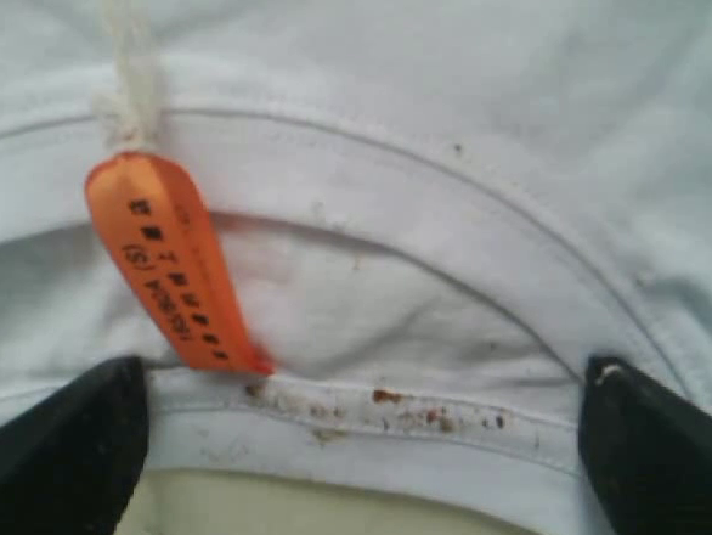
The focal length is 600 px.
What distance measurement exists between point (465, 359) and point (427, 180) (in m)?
0.037

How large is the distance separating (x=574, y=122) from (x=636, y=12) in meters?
0.019

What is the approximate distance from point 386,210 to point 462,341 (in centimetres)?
3.0

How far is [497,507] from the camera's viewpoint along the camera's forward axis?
0.130 metres

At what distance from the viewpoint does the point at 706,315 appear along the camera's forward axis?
0.111 meters

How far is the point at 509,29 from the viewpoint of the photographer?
9.6 centimetres

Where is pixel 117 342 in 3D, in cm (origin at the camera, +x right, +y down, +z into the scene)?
(-4.8, 1.5, 12.1)

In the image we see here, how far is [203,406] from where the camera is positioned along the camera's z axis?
127 mm

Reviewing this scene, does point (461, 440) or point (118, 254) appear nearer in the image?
point (118, 254)

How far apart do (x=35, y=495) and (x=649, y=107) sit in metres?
0.110

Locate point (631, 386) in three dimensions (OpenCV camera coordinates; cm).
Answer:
(4.7, 2.0, 10.3)

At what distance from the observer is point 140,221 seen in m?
0.094

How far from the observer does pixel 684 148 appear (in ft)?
0.333

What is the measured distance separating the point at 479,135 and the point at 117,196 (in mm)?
60

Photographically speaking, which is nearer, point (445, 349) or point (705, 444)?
point (705, 444)

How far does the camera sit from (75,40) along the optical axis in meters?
0.102

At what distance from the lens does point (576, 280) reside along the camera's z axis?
0.110 metres

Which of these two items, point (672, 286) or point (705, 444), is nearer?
point (705, 444)

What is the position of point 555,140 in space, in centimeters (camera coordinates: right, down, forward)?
(3.4, -2.2, 10.2)

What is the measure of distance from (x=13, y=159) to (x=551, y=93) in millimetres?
94

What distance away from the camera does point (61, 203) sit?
107 mm
